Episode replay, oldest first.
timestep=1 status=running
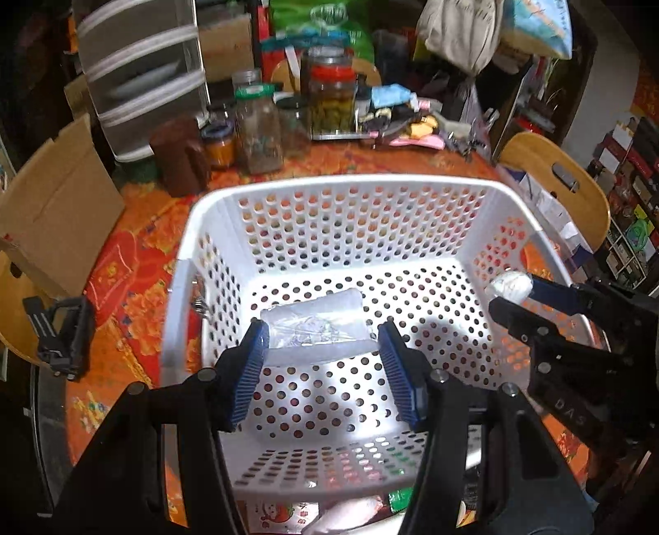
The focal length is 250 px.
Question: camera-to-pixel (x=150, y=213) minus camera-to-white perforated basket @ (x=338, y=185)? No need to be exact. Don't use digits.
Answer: fifteen centimetres

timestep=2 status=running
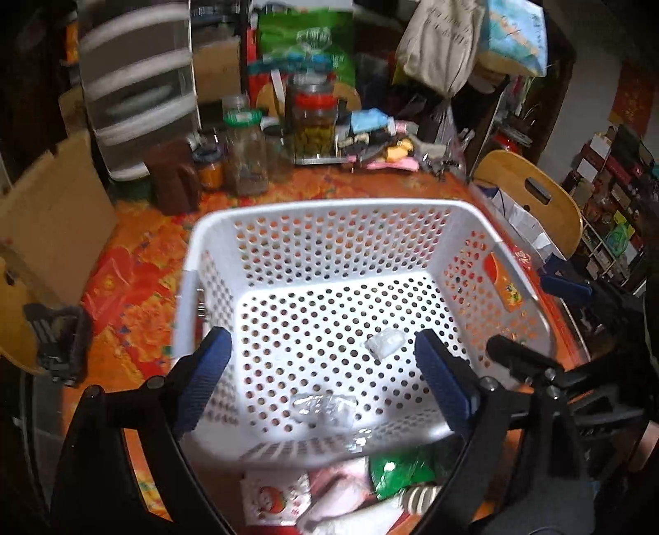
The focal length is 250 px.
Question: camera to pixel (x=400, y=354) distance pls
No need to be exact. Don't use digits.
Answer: twenty-six centimetres

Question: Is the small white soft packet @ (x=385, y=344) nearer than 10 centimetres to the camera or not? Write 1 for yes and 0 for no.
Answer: 0

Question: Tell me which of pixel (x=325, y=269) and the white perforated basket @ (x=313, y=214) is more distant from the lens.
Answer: pixel (x=325, y=269)

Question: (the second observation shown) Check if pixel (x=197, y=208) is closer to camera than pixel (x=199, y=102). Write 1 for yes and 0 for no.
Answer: 1

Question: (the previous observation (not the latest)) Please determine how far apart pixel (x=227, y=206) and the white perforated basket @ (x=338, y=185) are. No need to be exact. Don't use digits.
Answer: nine centimetres

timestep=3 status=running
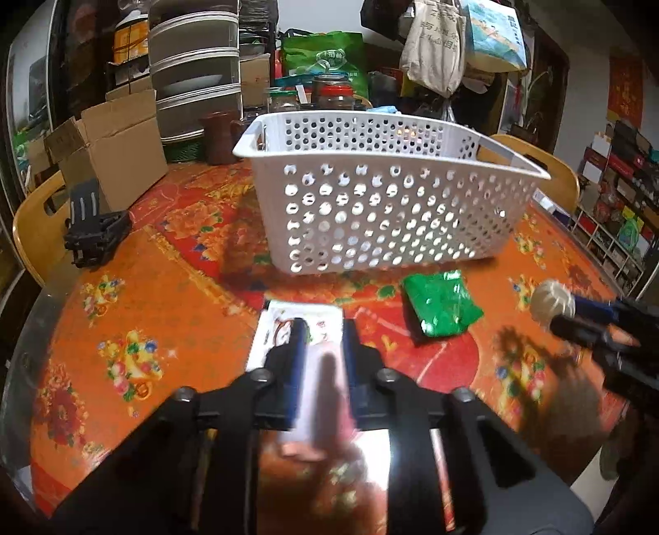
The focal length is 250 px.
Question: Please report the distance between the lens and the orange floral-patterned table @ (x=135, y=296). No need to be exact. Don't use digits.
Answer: twenty-one centimetres

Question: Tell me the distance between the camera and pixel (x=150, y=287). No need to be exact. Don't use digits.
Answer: twenty-two centimetres

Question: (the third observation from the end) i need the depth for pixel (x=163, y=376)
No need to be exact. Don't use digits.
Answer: ten centimetres

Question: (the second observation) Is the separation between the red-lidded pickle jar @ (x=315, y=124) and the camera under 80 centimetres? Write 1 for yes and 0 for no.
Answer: 1

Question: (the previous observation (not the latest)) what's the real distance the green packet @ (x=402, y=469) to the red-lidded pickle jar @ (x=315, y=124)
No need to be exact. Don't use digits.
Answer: fifty-six centimetres

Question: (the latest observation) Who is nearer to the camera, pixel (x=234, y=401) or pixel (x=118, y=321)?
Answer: pixel (x=234, y=401)

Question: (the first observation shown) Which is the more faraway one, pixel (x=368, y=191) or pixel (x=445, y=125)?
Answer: pixel (x=445, y=125)

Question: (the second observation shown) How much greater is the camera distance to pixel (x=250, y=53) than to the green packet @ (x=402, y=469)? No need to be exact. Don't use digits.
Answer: fifty centimetres

